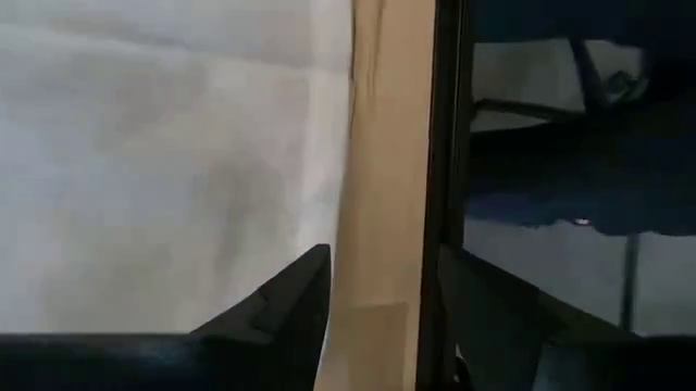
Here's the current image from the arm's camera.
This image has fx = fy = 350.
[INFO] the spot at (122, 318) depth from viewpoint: 12.1 cm
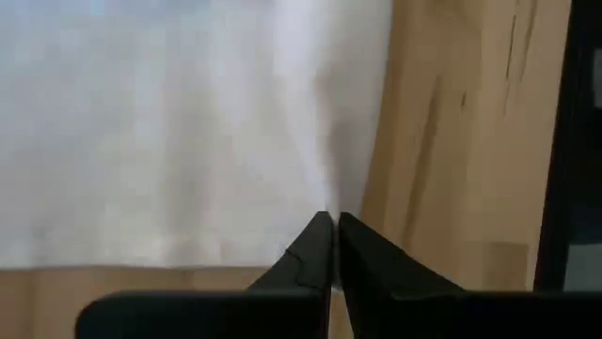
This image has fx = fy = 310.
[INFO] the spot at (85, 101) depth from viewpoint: 13.1 cm
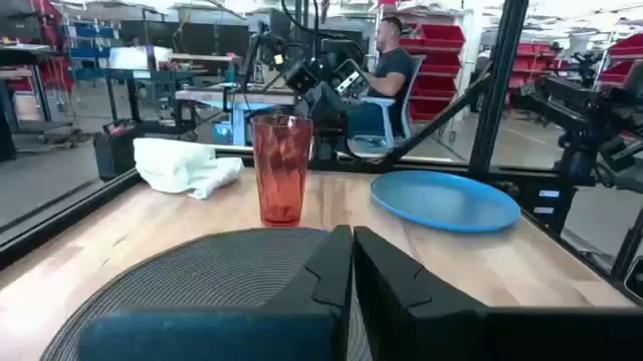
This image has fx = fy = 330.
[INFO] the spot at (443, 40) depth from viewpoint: 356.5 cm
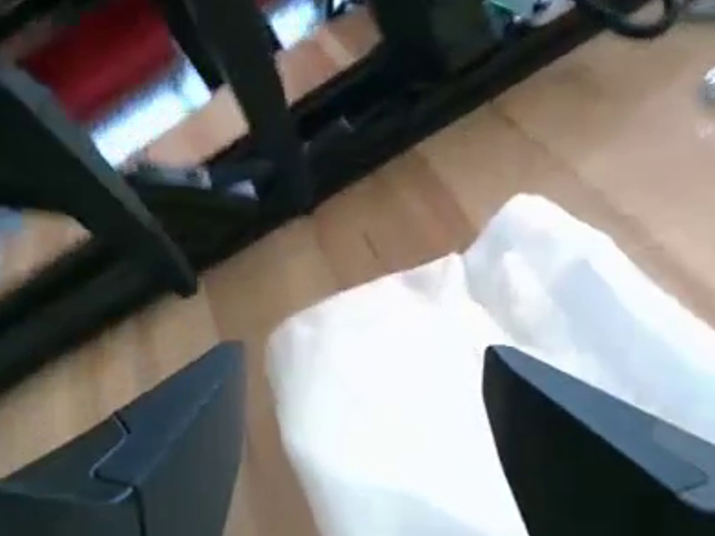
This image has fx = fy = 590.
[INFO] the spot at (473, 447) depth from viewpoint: 19.1 cm
